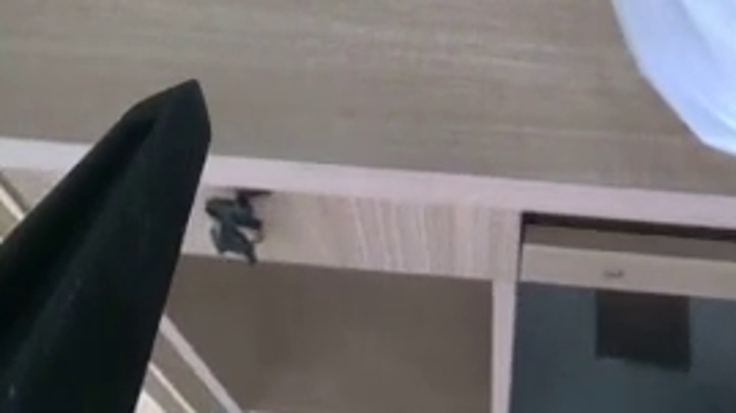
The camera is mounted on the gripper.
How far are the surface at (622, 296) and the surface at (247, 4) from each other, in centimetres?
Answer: 78.1 centimetres
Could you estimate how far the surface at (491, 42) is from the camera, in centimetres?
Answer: 45.2 centimetres
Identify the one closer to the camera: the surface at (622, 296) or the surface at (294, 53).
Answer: The surface at (294, 53)
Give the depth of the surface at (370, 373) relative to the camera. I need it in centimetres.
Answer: 99.1 centimetres
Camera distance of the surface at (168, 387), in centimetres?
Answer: 95.8 centimetres
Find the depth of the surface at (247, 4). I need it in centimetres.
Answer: 47.9 centimetres
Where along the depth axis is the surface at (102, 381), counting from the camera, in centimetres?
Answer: 10.1 centimetres
